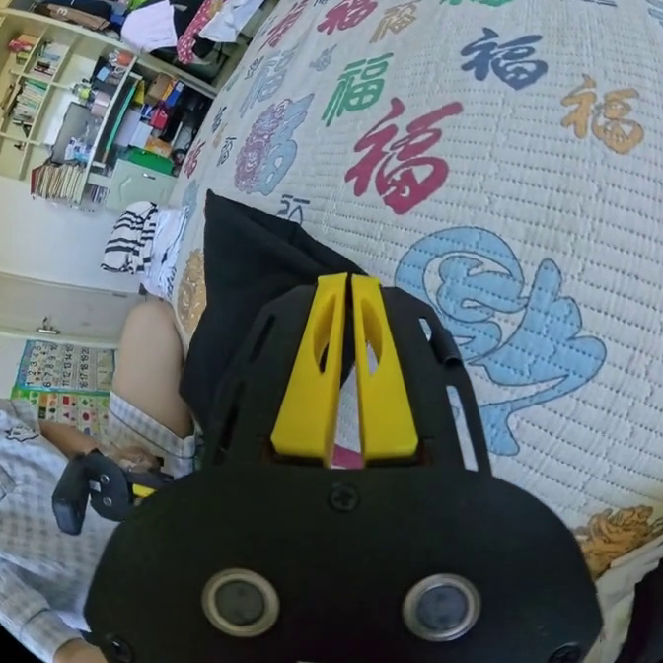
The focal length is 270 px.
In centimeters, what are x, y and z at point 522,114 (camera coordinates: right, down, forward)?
(14.4, -15.6, 13.3)

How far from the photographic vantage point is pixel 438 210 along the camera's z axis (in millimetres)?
187

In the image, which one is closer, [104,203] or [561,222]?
[561,222]

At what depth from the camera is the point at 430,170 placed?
7.46 inches

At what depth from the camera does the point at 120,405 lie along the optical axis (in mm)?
494

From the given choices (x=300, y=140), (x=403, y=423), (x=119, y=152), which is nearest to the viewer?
(x=403, y=423)

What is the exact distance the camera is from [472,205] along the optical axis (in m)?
0.170

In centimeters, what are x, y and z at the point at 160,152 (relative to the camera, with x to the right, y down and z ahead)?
(-151.1, -145.1, 178.6)

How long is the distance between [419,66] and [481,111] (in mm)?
103

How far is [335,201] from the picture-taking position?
0.850ft

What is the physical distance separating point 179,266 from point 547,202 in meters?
0.667

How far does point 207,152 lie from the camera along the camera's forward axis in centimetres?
54.7

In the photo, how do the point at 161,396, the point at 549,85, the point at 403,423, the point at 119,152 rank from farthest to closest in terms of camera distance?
the point at 119,152
the point at 161,396
the point at 549,85
the point at 403,423

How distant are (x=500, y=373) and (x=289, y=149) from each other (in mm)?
358

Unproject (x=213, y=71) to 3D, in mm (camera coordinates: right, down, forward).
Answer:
(-1009, -2015, 1464)

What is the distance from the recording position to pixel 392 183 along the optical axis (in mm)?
214

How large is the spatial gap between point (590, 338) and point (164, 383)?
679 mm

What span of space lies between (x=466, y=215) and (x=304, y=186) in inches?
7.78

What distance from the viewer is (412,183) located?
7.89 inches

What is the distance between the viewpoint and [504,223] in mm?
156

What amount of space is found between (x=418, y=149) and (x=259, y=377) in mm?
225

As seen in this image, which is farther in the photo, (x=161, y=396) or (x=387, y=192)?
(x=161, y=396)

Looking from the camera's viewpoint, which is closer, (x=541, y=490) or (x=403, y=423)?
(x=403, y=423)
